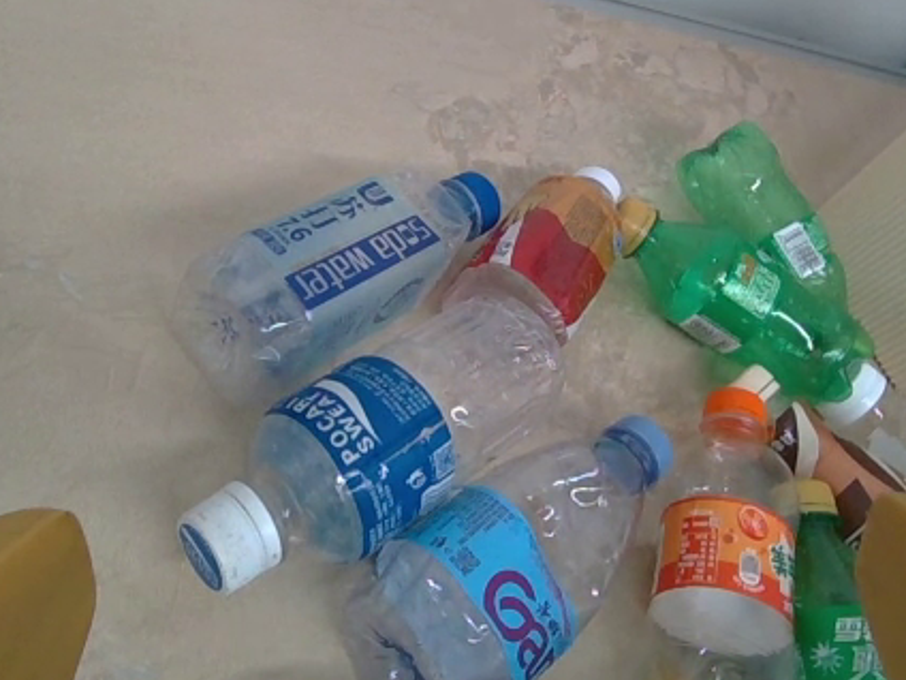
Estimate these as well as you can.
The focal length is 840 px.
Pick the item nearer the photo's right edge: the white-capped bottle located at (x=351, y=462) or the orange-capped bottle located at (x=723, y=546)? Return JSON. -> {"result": "the orange-capped bottle"}
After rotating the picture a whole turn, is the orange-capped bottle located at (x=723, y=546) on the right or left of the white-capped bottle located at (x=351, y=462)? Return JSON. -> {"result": "right"}
